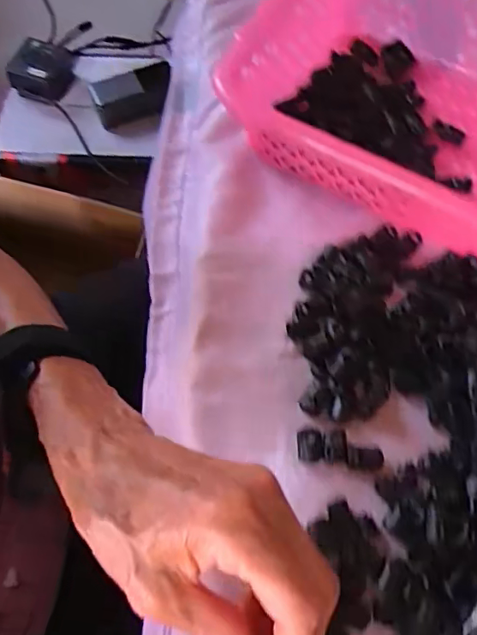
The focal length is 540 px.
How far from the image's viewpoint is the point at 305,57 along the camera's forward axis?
1.388 ft

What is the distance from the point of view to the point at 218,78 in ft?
1.121

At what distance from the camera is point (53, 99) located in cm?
81.4

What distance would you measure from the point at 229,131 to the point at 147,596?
31.9 cm

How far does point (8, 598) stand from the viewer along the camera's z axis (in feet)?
1.191

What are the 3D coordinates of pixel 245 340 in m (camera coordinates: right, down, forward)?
(0.004, 0.014, 0.342)

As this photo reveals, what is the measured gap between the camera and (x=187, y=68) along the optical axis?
445 mm

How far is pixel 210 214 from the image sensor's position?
0.371m

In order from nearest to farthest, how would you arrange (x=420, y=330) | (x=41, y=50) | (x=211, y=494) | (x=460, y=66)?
(x=211, y=494)
(x=420, y=330)
(x=460, y=66)
(x=41, y=50)

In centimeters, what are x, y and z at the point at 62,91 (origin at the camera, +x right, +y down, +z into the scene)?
(-26.3, -33.9, 80.6)

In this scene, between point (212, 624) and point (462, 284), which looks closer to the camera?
point (212, 624)

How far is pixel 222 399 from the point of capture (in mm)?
327

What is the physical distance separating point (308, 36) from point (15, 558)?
433 millimetres

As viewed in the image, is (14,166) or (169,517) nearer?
(169,517)

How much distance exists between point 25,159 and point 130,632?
2.174 feet

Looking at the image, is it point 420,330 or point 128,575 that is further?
point 420,330

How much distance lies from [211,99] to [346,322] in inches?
8.15

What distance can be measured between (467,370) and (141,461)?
0.197 meters

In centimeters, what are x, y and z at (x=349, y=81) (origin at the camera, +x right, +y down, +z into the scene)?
(8.8, -18.6, 42.8)

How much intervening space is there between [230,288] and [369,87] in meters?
0.210

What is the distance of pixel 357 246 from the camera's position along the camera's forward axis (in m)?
0.363

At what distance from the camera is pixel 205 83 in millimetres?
432

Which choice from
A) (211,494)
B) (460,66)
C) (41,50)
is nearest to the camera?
(211,494)
